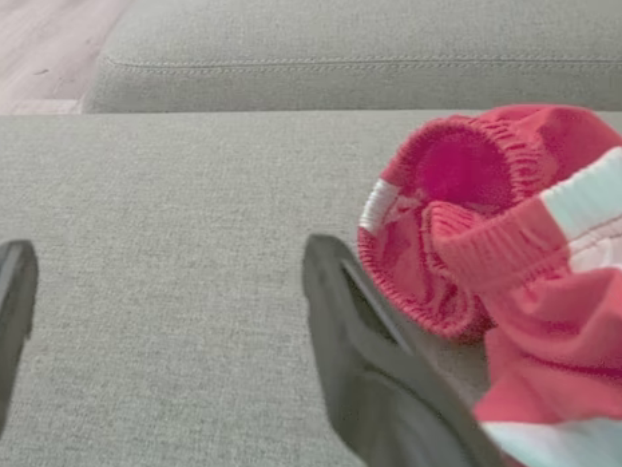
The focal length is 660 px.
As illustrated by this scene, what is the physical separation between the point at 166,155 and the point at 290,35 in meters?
0.282

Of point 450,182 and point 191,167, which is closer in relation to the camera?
point 450,182

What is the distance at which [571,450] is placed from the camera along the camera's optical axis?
0.161m

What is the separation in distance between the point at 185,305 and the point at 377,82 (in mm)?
381

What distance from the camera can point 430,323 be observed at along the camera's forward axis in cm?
23.3

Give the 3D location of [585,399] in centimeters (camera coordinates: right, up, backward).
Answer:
(5.5, -3.4, -15.3)

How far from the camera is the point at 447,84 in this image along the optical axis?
22.91 inches

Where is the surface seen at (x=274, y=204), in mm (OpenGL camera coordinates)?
(-17, 14, -313)

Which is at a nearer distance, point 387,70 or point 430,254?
point 430,254

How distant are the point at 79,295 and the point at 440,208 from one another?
0.461 ft

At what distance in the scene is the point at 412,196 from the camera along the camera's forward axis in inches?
9.74

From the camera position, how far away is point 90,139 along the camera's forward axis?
1.255ft

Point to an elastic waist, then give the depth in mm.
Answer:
(602,194), 168 mm

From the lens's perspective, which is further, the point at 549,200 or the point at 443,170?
the point at 443,170

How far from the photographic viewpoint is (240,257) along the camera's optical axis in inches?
10.89

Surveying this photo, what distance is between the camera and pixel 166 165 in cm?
34.7

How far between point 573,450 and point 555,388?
1.3 centimetres

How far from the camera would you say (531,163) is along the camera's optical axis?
0.227 metres
